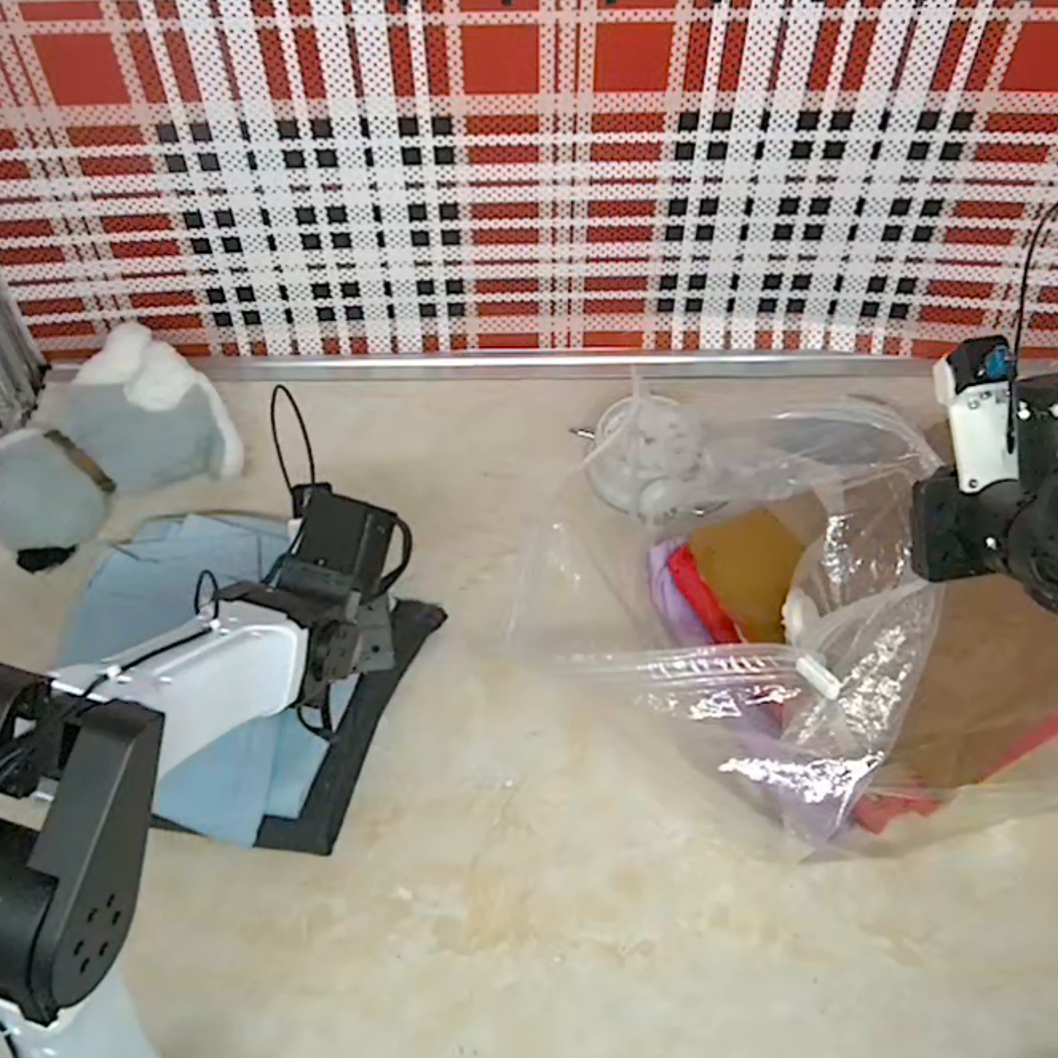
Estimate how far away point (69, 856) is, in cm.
48.1
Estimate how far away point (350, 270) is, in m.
1.209
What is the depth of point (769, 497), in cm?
88.9
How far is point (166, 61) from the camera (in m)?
1.010
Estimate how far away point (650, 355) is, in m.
1.314
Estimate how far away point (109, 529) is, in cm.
110.4
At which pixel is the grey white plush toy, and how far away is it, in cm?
(141, 410), 107.8 cm
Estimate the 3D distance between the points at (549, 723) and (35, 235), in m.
0.693
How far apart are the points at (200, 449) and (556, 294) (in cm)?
40.9
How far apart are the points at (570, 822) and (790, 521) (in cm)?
29.8
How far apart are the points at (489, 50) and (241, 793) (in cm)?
64.4
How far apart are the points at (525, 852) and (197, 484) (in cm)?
46.3
